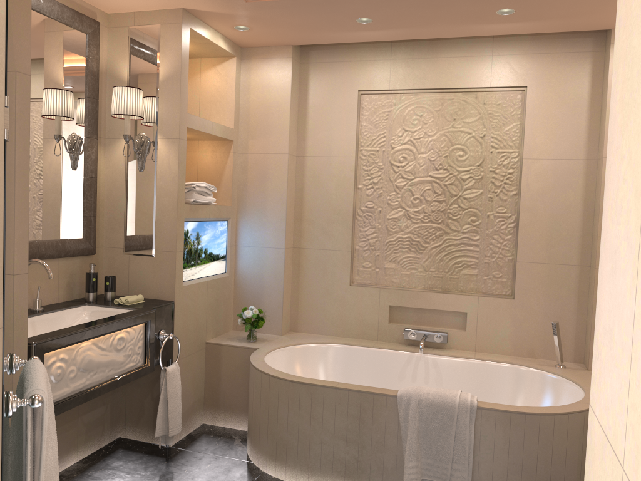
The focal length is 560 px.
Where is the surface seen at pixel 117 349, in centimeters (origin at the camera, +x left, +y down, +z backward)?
(97, 53, -267)

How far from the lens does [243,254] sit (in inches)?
152

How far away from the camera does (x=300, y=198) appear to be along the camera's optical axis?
389 centimetres

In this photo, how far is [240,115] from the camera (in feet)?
12.6

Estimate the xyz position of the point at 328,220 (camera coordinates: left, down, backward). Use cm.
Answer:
(-5, -14, -384)

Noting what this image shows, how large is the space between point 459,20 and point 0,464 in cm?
298

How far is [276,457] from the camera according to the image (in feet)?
9.51

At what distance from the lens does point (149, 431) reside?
3.26 m

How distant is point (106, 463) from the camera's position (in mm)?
2989

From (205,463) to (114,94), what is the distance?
206cm

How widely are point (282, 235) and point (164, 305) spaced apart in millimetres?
1011

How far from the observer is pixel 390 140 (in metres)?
3.71

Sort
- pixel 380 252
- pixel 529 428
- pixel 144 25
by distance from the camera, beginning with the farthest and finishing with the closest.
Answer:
pixel 380 252 → pixel 144 25 → pixel 529 428

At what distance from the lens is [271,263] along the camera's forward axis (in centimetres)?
381

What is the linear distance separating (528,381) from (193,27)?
284cm

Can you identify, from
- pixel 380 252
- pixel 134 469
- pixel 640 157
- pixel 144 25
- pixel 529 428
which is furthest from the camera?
pixel 380 252

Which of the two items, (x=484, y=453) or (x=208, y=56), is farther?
(x=208, y=56)

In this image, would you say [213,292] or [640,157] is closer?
[640,157]

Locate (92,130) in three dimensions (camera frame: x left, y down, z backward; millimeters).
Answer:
(1274, -615, -3109)

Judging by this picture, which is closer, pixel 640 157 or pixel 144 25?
pixel 640 157

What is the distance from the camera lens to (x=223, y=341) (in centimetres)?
358

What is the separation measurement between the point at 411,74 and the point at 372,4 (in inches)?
31.1

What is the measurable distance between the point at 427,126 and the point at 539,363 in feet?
5.38
